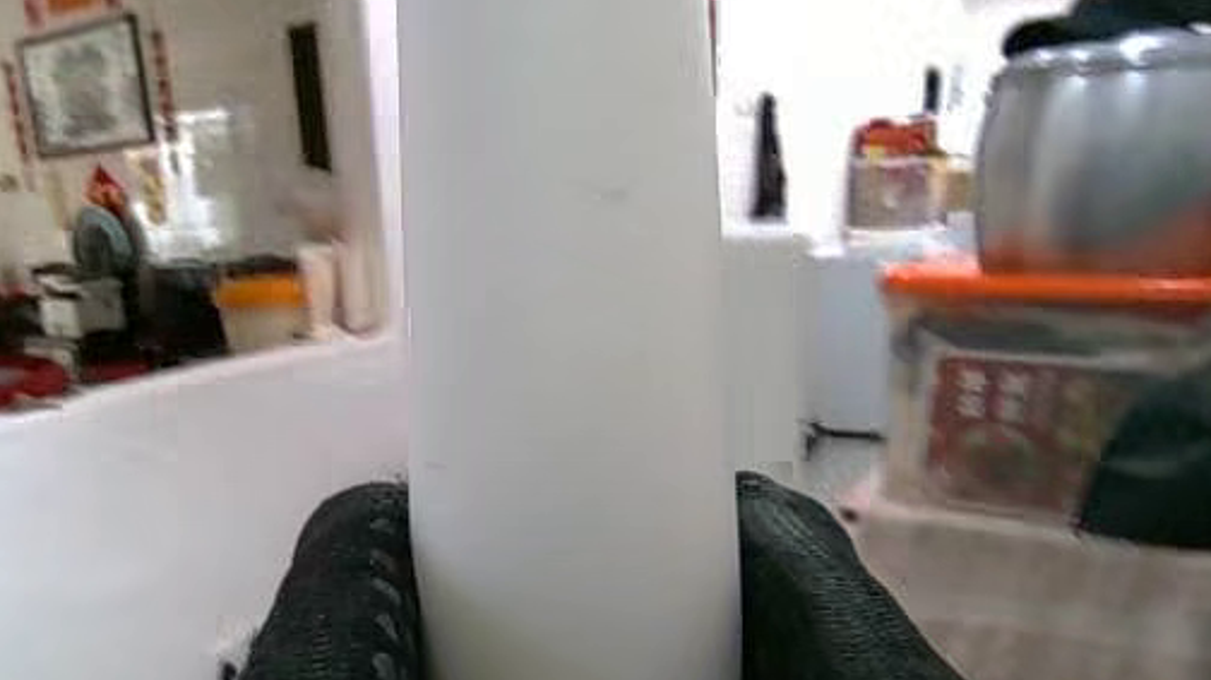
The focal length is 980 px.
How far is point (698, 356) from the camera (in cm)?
7.6
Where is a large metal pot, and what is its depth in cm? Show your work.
Location: (1118, 145)
Edges: (1114, 42), (1114, 272)
Span in pixels = 272 − 42 = 230 px
True span ≈ 21.3 cm
Depth = focal length × true span ÷ span in pixels = 980 × 21.3 ÷ 230 = 90.8 cm
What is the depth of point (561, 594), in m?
0.073
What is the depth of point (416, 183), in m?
0.077
